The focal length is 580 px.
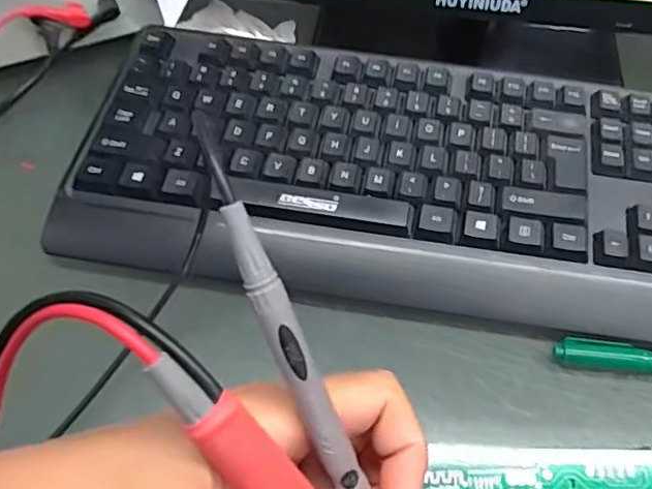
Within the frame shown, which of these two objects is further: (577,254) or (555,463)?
(577,254)

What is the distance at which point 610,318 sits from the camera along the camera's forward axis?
29.2 cm

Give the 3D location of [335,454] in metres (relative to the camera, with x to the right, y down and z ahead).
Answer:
(0.004, 0.061, 0.177)

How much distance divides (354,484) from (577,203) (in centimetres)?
20.5

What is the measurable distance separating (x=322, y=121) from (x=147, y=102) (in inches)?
4.19

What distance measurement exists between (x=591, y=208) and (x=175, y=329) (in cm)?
22.9

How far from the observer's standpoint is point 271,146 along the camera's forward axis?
1.111 feet

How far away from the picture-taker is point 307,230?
12.17 inches

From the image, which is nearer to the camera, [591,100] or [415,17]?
[591,100]

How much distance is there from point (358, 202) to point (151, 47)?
0.176 metres

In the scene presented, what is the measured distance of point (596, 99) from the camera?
33.3 cm

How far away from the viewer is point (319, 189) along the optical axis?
32.4cm

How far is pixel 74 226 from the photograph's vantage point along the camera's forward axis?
1.121ft

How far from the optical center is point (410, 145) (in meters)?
0.329

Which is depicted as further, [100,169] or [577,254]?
[100,169]

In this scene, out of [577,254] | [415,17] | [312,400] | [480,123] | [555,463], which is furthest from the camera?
[415,17]

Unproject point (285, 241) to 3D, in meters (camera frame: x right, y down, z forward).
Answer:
(-0.019, -0.002, 0.305)

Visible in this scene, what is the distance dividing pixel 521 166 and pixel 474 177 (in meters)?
0.028

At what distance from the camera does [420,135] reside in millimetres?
331

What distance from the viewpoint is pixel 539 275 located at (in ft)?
0.981

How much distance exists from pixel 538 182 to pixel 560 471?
5.97 inches

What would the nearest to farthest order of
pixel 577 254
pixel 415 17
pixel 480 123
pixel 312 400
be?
pixel 312 400
pixel 577 254
pixel 480 123
pixel 415 17

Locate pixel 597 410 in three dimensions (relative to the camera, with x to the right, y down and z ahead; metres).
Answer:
(0.136, 0.083, 0.280)
